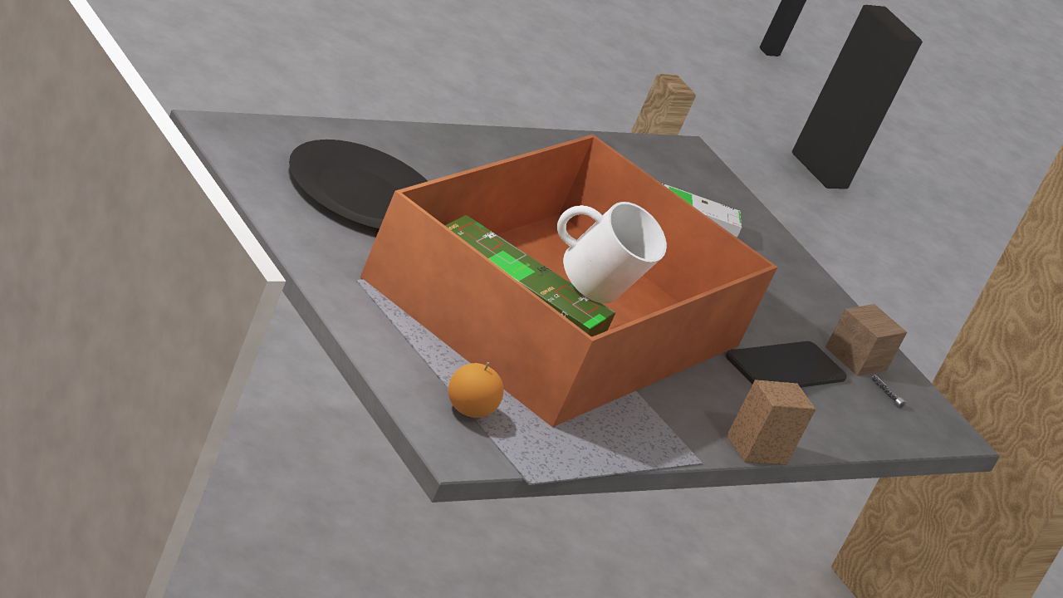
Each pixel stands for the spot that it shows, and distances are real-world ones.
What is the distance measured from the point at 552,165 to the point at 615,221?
0.751 ft

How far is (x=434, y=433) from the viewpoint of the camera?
2789mm

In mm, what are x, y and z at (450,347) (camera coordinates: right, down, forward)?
(-91, 55, 2943)

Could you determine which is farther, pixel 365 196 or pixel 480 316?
pixel 365 196

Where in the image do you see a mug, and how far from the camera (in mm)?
(611, 250), 2940 mm

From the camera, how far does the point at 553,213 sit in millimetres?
3293

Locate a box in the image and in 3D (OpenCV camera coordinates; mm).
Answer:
(771, 422), at (271, 140, 2954)

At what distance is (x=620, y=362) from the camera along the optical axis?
2.927 m

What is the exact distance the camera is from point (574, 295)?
2.991 m

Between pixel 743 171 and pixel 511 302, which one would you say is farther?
pixel 743 171

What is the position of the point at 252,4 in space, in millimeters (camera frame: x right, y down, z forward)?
(-593, -627, 5549)

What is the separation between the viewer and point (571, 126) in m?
5.634

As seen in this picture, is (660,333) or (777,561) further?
(777,561)

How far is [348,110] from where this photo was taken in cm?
530.4

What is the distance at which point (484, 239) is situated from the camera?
3021mm

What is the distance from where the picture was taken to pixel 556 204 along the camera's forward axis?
3.285 metres

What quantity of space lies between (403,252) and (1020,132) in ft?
12.786

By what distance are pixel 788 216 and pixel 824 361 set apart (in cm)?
245.1

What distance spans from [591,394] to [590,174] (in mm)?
439
